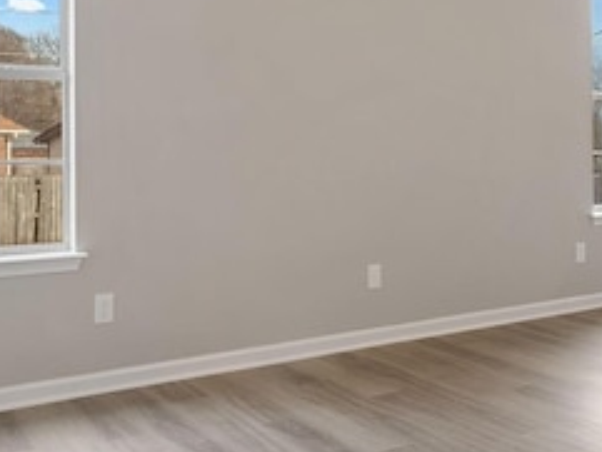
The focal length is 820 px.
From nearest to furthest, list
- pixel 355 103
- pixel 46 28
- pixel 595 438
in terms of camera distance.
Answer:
pixel 595 438 < pixel 46 28 < pixel 355 103

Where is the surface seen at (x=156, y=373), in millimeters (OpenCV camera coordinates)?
(-656, 667, 4002)

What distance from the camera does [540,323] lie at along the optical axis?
5.04 m

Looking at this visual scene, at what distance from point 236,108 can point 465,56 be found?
152cm

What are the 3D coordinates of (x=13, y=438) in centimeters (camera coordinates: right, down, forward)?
(-108, 79, 337)

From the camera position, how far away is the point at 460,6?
4.70 meters

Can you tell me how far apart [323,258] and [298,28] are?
1.21 meters

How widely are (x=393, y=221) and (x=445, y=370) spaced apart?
0.91 meters

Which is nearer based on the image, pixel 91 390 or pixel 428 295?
pixel 91 390

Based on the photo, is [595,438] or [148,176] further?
[148,176]

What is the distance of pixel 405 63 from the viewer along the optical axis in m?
4.55

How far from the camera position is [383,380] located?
397cm

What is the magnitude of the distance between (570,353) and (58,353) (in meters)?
2.54

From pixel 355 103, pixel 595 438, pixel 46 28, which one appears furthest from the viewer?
pixel 355 103

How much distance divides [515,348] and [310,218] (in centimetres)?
132

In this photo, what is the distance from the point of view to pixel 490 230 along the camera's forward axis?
4.97m

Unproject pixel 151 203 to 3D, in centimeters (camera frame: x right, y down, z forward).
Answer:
(-68, -12, 392)

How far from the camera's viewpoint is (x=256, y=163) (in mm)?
4160

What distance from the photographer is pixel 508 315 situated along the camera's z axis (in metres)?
5.07

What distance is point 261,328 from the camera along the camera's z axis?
14.0 feet

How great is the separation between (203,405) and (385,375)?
906mm

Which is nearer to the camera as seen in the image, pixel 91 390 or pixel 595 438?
pixel 595 438

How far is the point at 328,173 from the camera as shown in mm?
4375
